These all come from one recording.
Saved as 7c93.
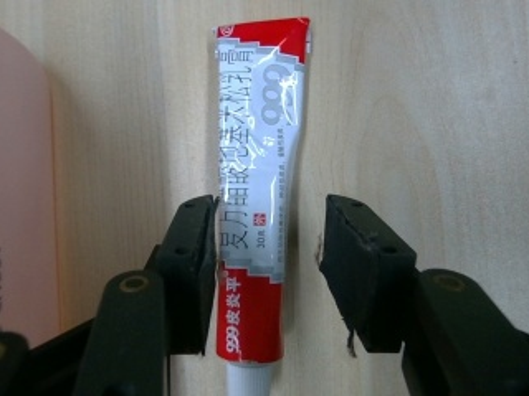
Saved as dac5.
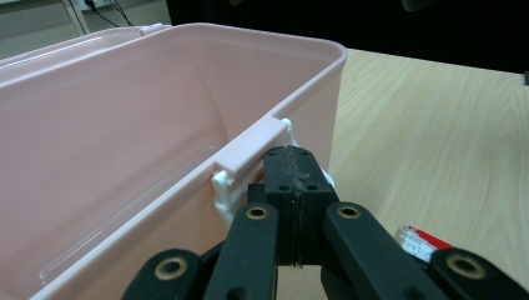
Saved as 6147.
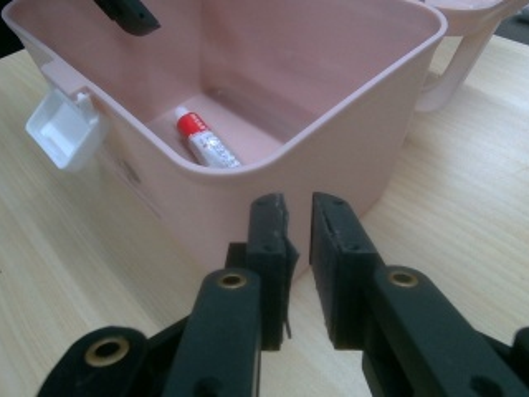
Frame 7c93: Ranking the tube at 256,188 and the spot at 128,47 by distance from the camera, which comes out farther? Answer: the spot at 128,47
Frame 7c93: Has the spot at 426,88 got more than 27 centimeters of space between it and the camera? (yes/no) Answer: no
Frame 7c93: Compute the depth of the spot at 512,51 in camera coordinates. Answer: 12.5 centimeters
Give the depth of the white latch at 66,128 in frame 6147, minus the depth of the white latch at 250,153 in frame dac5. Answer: 8.7 centimeters
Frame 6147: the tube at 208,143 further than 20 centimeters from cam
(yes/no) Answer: yes
